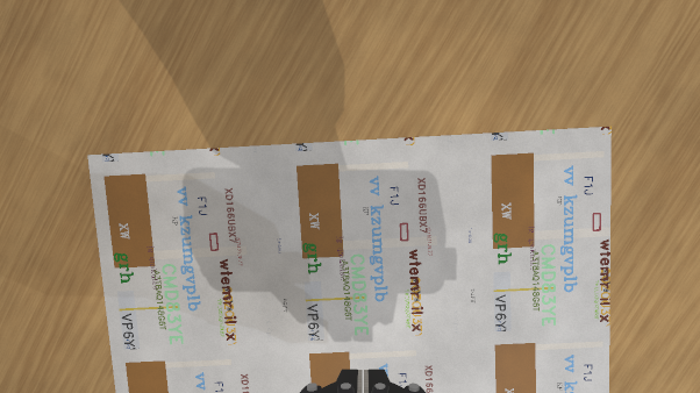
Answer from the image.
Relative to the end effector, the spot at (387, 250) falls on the right.
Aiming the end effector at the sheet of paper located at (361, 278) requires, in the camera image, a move up.
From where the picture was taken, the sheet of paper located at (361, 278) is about 19.5 cm away.
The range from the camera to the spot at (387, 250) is 19.4 cm.
